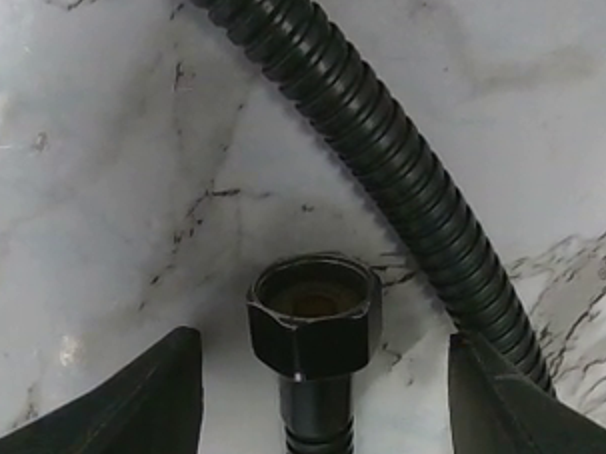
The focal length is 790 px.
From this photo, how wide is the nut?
2.3 cm
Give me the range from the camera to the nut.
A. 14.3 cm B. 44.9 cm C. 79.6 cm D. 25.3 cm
A. 14.3 cm
